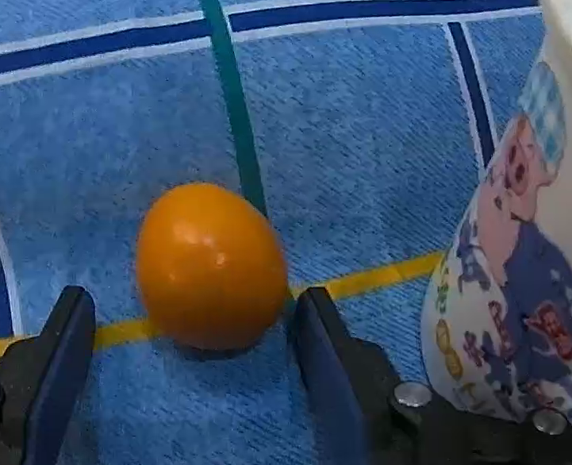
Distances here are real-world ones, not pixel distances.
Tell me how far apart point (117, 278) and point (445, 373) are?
9.1cm

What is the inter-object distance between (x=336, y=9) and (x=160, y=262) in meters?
0.089

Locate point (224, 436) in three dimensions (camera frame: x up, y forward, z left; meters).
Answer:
(-0.050, 0.112, 0.013)

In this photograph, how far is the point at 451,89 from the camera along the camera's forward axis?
147mm

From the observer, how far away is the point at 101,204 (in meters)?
0.125

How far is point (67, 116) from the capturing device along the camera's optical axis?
0.115 metres

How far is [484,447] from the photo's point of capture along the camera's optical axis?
0.074 m

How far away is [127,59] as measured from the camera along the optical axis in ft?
0.384

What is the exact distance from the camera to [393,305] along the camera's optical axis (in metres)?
0.140

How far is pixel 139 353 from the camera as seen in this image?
0.120 m

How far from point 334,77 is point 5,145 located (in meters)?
0.094

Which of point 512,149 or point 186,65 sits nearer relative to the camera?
point 512,149

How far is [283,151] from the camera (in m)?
0.135

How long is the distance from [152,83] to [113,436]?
0.091 m

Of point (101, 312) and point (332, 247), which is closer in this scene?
point (101, 312)

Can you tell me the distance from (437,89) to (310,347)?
9.0 centimetres

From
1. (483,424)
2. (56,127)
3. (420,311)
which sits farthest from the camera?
(420,311)

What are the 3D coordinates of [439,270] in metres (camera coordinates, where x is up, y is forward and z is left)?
(-0.011, 0.131, -0.043)

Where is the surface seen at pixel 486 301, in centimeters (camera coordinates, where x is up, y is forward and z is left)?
(-1.5, 9.3, -4.1)

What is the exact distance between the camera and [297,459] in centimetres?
11.2

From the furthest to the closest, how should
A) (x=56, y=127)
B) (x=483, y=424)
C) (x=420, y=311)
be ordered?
(x=420, y=311) → (x=56, y=127) → (x=483, y=424)

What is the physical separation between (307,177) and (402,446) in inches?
3.30

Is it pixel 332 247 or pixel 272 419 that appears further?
pixel 332 247
